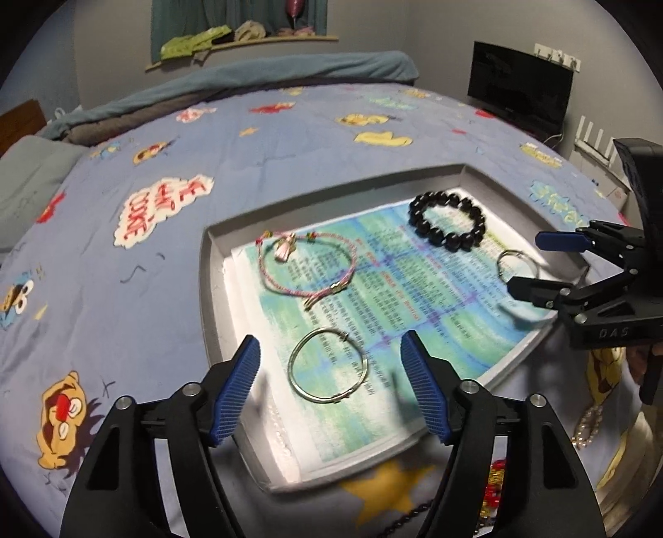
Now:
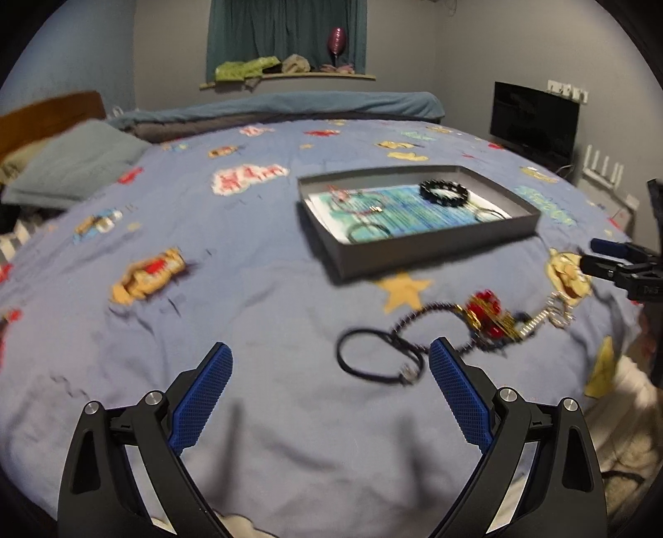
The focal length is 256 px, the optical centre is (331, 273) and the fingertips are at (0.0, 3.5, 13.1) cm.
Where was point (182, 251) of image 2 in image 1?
[80, 380]
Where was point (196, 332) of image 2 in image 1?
out of view
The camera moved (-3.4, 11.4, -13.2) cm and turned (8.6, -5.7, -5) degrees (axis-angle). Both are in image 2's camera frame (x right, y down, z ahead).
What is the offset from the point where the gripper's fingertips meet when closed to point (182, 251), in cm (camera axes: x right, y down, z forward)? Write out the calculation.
Match in image 1: (80, 380)
Lens distortion: too large to triangulate
Estimated depth ≈ 26.0 cm
Right of the camera ≈ -17.3 cm
Down from the camera ≈ -2.5 cm
From the fingertips = (right, down, depth) - fingertips = (-17.3, -2.5, 26.0) - (0.0, 3.5, 13.1) = (-17.3, -6.0, 12.9) cm
Between the fingers? no
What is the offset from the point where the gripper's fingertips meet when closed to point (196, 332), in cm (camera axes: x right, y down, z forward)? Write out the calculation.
Match in image 1: out of view, so can't triangulate
Estimated depth ≈ 16.5 cm
Right of the camera ≈ -9.9 cm
Down from the camera ≈ 4.4 cm
From the fingertips = (right, down, depth) - fingertips = (-9.9, 4.4, 16.5) - (0.0, 3.5, 13.1) = (-9.9, 0.9, 3.4) cm
Between the fingers? no
